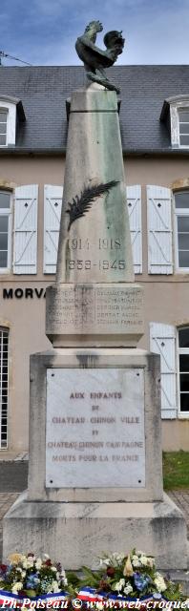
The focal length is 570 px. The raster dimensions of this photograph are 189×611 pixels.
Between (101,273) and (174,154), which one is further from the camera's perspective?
(174,154)

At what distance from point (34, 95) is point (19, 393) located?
7.63 m

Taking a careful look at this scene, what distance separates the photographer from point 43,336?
38.3ft

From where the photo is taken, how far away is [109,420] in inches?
143

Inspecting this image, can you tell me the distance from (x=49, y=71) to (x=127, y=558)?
581 inches

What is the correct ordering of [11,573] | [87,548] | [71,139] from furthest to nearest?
1. [71,139]
2. [87,548]
3. [11,573]

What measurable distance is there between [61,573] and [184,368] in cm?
909

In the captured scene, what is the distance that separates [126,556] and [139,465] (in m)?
0.68

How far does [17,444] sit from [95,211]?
8.22 meters

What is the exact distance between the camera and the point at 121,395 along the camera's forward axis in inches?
144

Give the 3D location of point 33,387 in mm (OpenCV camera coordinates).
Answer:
(-387, 521, 3650)

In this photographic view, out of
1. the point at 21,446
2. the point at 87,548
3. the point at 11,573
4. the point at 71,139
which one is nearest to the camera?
the point at 11,573

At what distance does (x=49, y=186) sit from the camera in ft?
39.0

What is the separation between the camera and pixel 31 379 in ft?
12.1

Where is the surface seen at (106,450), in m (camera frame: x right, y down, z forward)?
(0.08, 0.91, 3.60)

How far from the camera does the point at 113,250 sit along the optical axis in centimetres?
397

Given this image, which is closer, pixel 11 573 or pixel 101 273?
pixel 11 573

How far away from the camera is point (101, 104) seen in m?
4.20

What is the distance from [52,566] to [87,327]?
147 centimetres

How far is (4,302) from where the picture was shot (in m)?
11.7

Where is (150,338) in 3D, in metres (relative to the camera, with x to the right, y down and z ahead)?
(1.13, 0.66, 11.55)

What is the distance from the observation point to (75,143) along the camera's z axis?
413 cm

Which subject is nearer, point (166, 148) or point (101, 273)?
point (101, 273)
